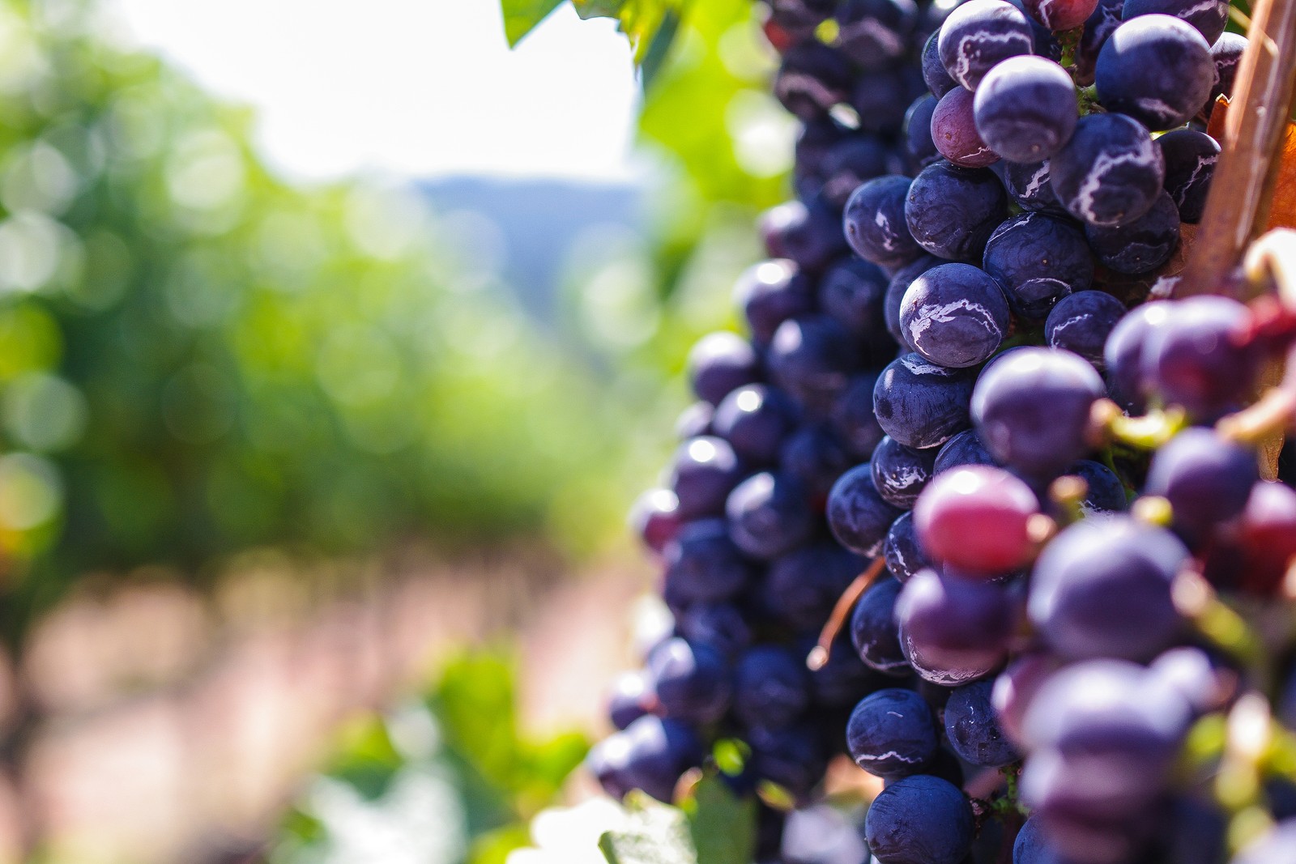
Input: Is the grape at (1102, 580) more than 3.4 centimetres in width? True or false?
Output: False
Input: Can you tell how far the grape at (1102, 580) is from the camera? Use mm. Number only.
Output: 127
